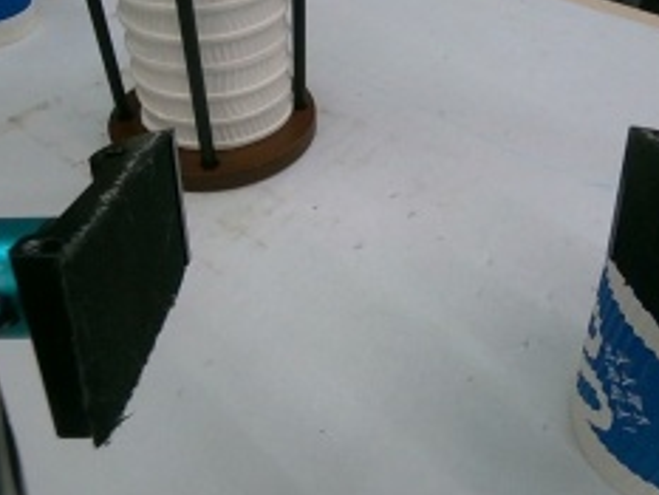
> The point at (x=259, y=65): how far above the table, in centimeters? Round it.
5cm
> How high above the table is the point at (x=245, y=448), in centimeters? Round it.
0cm
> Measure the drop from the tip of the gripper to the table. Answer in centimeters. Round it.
11cm
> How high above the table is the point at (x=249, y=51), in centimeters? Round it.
6cm
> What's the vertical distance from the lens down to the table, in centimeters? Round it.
19cm
